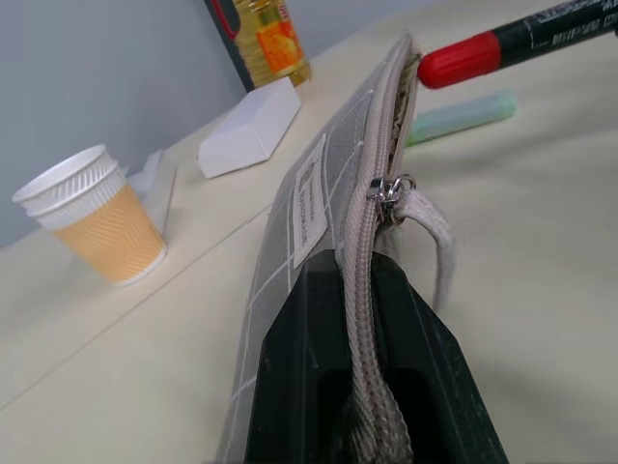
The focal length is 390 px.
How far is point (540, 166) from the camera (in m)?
0.221
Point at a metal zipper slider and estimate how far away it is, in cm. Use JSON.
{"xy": [387, 188], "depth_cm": 8.5}
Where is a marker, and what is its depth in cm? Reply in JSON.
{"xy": [570, 23], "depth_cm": 16.6}
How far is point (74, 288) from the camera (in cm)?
34.7
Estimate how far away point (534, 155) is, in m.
0.232
